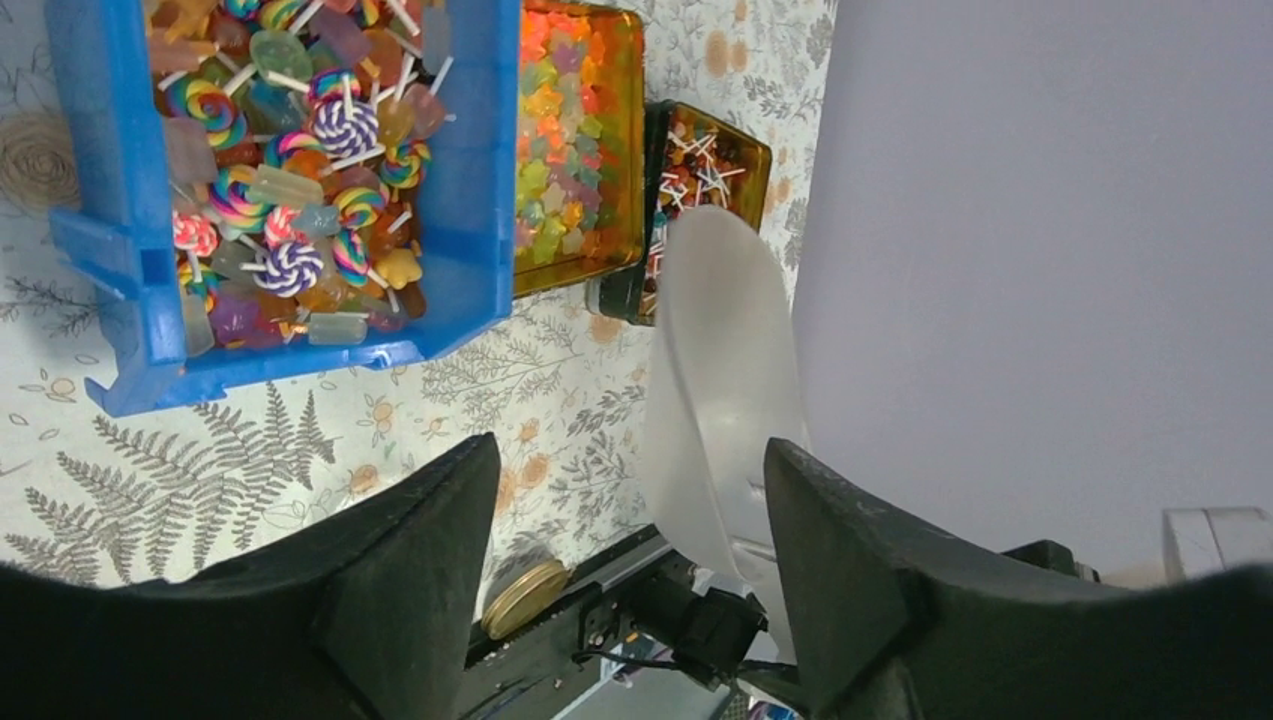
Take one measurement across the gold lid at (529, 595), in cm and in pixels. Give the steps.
True size ≈ 8.0 cm
Opposite edges: (485, 631), (565, 567)
Size in the image = √((565 - 485)² + (631 - 567)²) = 102 px
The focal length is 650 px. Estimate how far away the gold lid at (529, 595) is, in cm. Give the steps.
Depth = focal length × true size / size in the image = 650 × 8.0 / 102 = 51.0 cm
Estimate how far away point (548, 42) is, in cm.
42.7
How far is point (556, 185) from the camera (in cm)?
45.8
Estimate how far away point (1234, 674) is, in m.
0.036
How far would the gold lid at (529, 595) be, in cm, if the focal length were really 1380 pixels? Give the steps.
Depth = focal length × true size / size in the image = 1380 × 8.0 / 102 = 108.2 cm
